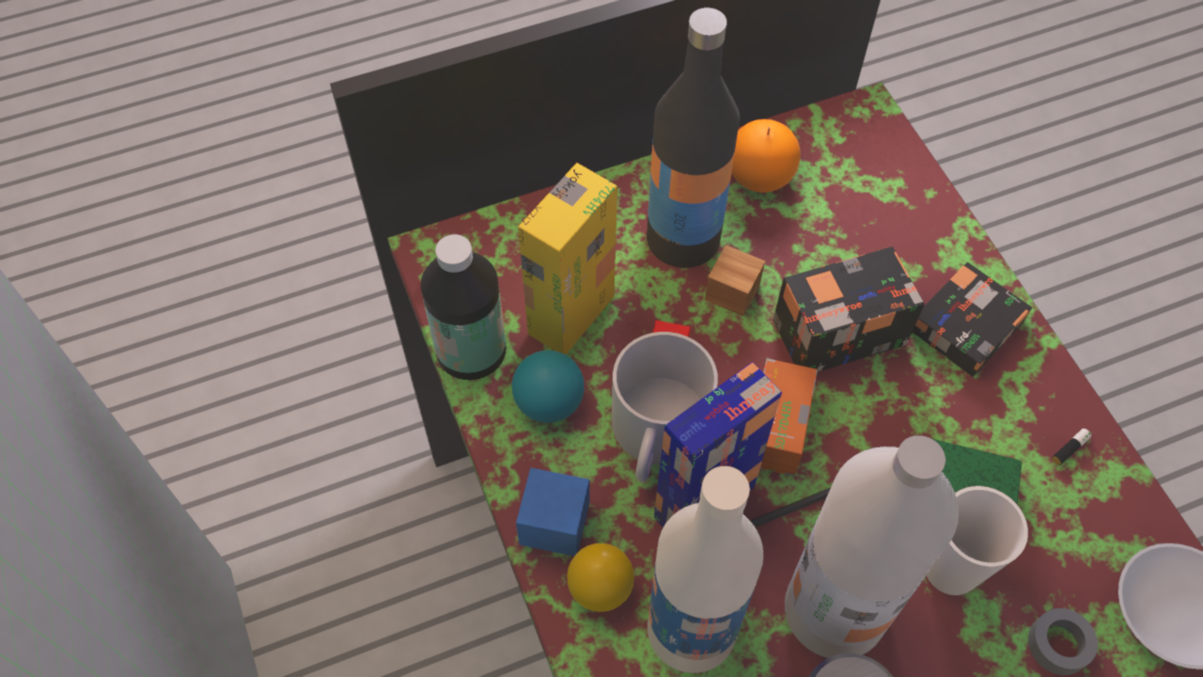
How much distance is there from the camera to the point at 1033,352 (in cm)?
115.9

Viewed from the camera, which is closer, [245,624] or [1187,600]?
[1187,600]

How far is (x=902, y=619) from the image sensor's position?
102.4cm

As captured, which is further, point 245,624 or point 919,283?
point 245,624

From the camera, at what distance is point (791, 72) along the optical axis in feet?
4.417

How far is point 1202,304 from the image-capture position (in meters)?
1.981

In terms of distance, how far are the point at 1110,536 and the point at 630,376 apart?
0.451 m

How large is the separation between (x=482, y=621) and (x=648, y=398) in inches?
27.81

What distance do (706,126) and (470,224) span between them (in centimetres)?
30.8

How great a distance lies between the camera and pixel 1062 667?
985 millimetres

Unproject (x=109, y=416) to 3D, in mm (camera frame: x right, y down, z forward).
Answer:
(-533, 84, 1294)

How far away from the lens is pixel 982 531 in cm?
101.9

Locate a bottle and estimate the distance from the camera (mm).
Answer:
(871, 546), 804 mm

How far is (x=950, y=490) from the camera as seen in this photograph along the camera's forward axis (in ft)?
2.680

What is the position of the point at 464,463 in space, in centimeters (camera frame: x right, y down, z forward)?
(-20.9, 19.0, 182.7)

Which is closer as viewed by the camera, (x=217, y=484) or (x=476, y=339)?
(x=476, y=339)

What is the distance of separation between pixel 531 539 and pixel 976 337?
463mm

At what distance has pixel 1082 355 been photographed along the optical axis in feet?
6.332
